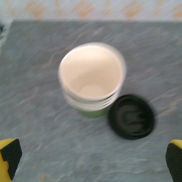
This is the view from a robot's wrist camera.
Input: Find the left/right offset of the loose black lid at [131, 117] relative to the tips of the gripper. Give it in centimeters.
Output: For the loose black lid at [131, 117]: 7.8 centimeters right.
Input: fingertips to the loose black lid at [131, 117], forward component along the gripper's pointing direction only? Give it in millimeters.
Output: 185 millimeters more.
